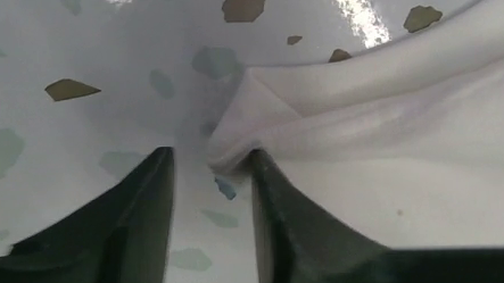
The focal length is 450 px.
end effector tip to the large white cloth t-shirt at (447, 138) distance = 3.4 inches
